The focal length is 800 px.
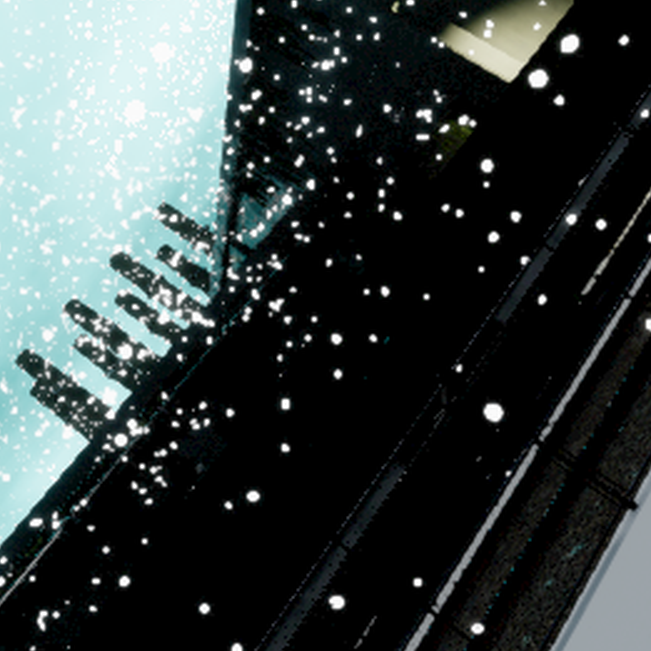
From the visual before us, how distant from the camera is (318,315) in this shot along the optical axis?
2555cm

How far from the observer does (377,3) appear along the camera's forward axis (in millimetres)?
28705

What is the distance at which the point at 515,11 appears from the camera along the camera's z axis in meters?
30.3

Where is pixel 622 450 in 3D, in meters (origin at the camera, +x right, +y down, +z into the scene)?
(3.18, 1.43, 9.35)

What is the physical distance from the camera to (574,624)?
7536 mm

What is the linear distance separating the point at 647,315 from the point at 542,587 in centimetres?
574

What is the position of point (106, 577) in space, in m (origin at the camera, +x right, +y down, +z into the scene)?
(-8.21, 9.37, 28.01)

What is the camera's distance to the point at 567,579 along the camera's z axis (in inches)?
323

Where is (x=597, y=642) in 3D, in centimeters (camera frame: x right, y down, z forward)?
(218, 265, 685)

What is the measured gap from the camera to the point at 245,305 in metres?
33.0

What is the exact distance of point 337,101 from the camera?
111 ft

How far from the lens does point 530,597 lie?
858 cm

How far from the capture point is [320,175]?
36945mm
